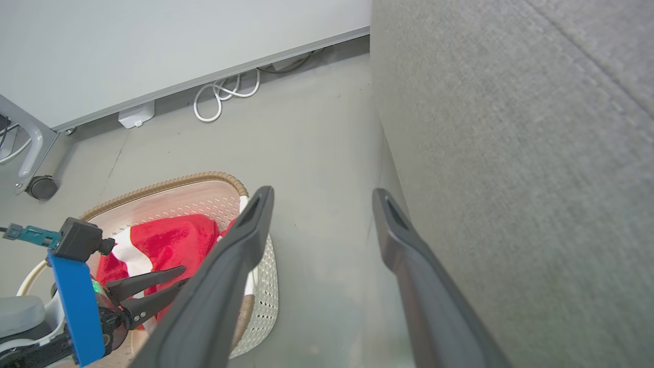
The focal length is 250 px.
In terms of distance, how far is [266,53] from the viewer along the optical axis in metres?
0.598

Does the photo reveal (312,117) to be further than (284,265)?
Yes

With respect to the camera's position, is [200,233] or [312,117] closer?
[200,233]

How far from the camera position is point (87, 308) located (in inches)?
7.94

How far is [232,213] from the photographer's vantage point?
1.324 feet

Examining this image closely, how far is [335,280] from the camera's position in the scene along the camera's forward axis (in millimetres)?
379

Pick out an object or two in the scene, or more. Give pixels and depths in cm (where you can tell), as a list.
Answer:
- pale partition [153, 41]: 52.9 cm
- looped white cable [218, 94]

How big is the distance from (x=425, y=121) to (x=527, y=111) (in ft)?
0.275

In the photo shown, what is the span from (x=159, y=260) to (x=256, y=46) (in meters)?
0.495

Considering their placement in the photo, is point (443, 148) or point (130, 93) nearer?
point (443, 148)

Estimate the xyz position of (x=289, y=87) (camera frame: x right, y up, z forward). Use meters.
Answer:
(-0.090, 0.248, 0.648)

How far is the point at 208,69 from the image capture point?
0.606 metres

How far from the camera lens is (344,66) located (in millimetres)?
650

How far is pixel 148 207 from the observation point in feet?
1.180

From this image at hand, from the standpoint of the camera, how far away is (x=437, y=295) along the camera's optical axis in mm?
63

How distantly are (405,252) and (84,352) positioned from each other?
0.270 meters

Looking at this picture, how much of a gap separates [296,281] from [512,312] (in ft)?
1.060

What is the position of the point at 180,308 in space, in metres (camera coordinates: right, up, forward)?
(-0.034, -0.030, 0.059)
